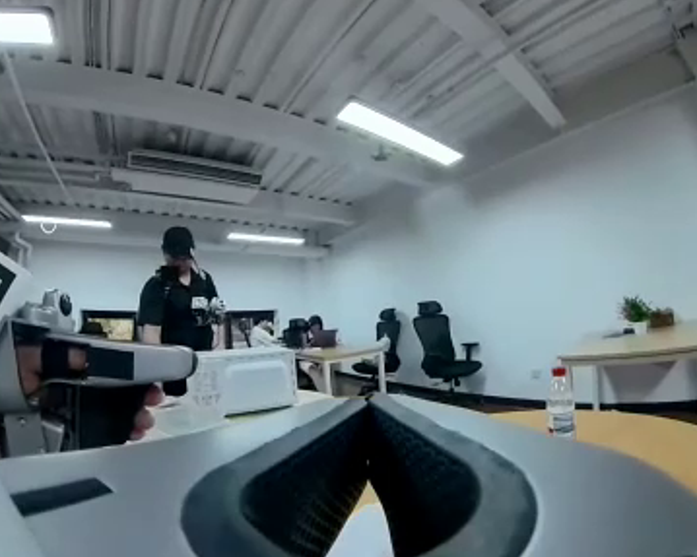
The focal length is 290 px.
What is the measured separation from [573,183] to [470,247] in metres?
1.286

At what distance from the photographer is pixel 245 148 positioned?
300.0 cm

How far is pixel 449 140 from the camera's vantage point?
3.024 m

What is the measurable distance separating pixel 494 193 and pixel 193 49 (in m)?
3.073

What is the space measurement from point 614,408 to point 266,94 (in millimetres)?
4091

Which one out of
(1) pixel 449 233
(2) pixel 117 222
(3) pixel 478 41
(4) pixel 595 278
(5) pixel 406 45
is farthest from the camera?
(2) pixel 117 222

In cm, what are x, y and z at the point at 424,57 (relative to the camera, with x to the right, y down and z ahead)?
(57.0, -171.5, 186.3)

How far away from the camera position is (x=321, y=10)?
57.23 inches

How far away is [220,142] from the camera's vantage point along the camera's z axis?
2822 millimetres

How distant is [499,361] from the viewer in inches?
111.97

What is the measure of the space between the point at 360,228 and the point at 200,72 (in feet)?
10.955

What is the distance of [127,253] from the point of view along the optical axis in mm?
4158

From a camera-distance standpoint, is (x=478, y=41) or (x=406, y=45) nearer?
(x=478, y=41)

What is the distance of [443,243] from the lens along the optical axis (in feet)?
11.294

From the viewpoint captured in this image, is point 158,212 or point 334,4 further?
point 158,212

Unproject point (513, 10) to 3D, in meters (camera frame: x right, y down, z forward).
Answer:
(1.107, -1.819, 1.345)

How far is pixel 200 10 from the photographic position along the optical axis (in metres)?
1.327
